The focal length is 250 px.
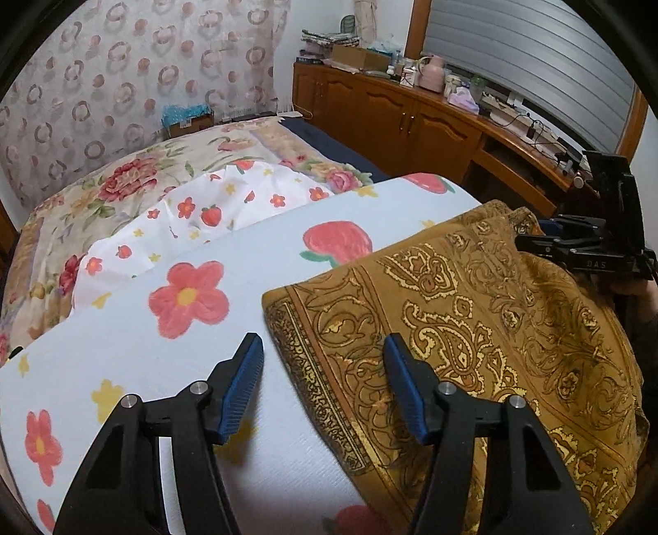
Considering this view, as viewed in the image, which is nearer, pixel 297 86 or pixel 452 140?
pixel 452 140

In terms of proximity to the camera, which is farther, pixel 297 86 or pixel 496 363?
pixel 297 86

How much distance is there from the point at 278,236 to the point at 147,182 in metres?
0.794

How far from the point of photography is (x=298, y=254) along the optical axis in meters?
0.168

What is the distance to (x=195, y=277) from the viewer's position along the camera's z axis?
14.7 centimetres

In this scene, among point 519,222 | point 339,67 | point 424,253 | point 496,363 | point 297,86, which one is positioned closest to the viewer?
point 496,363

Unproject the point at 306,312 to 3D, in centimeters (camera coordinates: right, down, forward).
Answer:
(-0.8, 1.8, 12.5)

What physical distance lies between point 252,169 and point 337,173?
0.294m

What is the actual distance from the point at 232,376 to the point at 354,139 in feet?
5.281

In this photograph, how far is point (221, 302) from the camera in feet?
0.457

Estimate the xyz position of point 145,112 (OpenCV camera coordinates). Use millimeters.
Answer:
(-1150, -1065, 1083)

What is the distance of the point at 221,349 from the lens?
0.123 m

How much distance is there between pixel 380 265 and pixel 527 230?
190 mm

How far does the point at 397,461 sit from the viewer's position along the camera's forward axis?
8.5 cm

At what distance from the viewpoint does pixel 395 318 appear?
4.94 inches

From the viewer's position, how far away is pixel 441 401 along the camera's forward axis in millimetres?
68

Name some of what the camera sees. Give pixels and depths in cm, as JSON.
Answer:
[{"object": "wooden cabinet", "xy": [411, 119], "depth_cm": 101.9}, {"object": "cardboard box", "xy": [190, 124], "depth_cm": 118.5}, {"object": "flower-print sheet", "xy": [165, 350], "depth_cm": 11.7}, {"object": "golden-brown paisley cloth", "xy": [473, 321], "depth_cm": 12.8}]

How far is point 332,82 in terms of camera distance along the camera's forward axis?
127.8 centimetres
